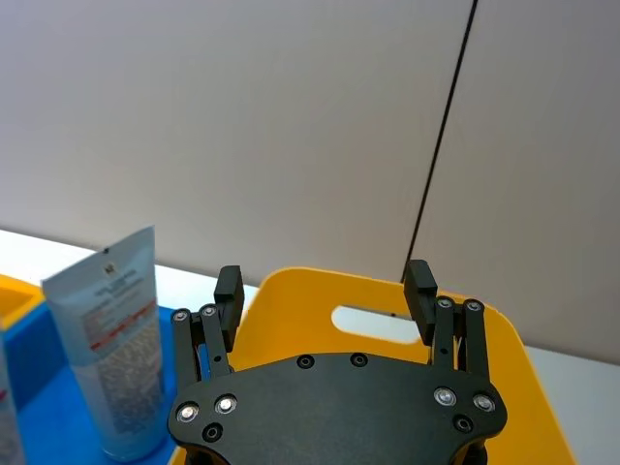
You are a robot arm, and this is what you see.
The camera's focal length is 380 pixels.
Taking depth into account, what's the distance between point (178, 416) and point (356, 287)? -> 19.8 cm
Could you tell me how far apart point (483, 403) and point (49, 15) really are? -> 51.4 cm
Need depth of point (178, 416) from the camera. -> 10.7 cm
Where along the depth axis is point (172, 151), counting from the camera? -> 44.0 cm
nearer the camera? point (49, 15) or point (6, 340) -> Point (6, 340)
